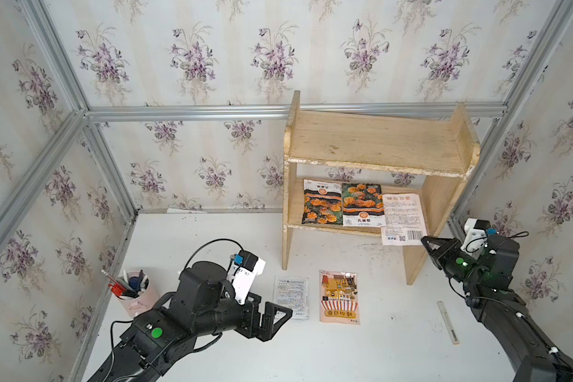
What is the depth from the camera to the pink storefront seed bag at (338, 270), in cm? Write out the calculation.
Edges: (319, 269), (358, 272)
Real size ~ 11.9 cm
Size in the image = sqrt((358 - 319)**2 + (272 - 269)**2) = 39 px
Focal length ~ 340 px
Depth = focal length * real size / size in the image = 340 * 11.9 / 39 = 103.7 cm
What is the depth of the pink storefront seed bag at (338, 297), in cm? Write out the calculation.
Edges: (318, 297), (358, 297)
Real size ~ 11.8 cm
Size in the image = 358 - 318 = 40 px
Depth = focal length * real size / size in the image = 340 * 11.8 / 40 = 100.3 cm
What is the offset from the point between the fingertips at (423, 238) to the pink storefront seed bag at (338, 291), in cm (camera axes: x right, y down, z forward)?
-18.8, 15.6, 15.7
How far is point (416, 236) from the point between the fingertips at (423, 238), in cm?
1.7
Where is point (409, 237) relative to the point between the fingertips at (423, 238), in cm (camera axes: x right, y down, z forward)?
-3.0, -0.2, 1.0
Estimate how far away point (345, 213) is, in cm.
92.8
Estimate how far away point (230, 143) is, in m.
1.069
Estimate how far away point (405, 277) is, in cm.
105.5
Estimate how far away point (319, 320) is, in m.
0.956
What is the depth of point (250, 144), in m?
1.077
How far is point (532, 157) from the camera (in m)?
0.923
